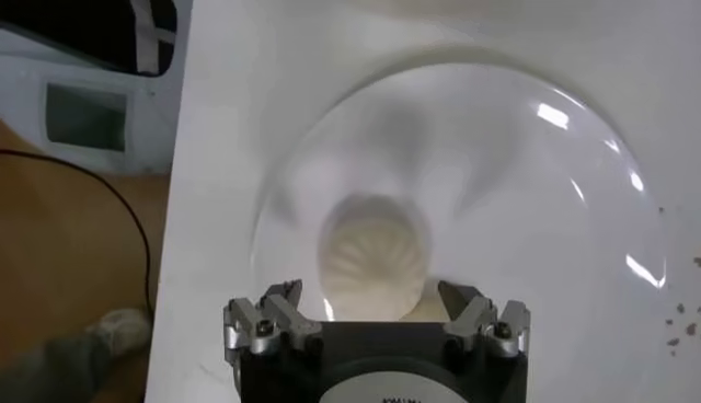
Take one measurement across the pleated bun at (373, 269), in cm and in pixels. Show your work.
Real span: about 7.4 cm
Endpoints: (320, 269), (426, 269)
Span in the image = 426 - 320 = 106 px
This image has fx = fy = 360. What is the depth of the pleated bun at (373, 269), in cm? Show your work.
Distance = focal length * real span / span in the image = 360 * 7.4 / 106 = 25.1 cm
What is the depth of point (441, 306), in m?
0.264
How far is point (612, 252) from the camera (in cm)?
28.8
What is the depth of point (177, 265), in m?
0.280
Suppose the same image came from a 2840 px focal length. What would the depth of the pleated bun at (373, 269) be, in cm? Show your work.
Distance = focal length * real span / span in the image = 2840 * 7.4 / 106 = 198.3 cm
